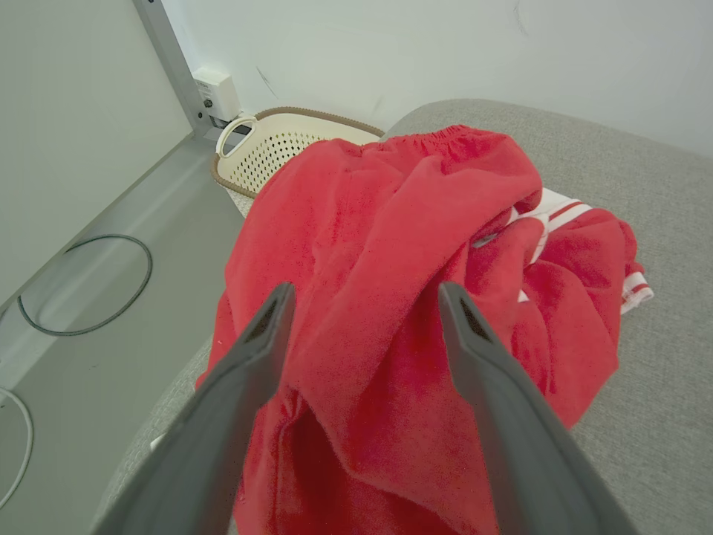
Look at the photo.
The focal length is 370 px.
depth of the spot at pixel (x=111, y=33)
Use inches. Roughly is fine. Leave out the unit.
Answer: 21
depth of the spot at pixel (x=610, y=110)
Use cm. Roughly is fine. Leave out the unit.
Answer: 40
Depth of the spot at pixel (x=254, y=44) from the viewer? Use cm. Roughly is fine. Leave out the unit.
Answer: 59
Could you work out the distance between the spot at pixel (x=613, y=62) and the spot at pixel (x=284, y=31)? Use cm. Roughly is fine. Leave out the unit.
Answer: 45
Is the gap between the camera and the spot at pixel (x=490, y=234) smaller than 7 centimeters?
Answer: No
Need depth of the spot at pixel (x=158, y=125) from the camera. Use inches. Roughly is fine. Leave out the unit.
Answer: 27
